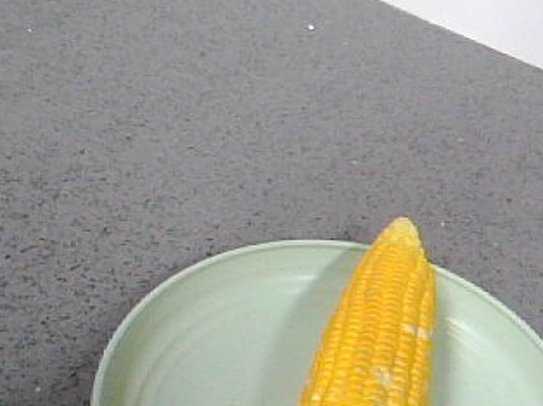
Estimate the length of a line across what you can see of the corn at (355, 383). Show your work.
Actual span ≈ 4.5 cm
Opposite edges: (312, 371), (426, 405)
Span in pixels = sqrt((426 - 312)^2 + (405 - 371)^2) = 119 px
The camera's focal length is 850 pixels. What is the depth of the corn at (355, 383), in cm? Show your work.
Depth = focal length * actual span / span in pixels = 850 * 4.5 / 119 = 32.1 cm
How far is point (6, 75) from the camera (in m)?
0.51
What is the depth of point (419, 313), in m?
0.34
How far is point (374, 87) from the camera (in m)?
0.58
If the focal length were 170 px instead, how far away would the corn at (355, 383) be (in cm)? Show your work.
Depth = focal length * actual span / span in pixels = 170 * 4.5 / 119 = 6.4 cm
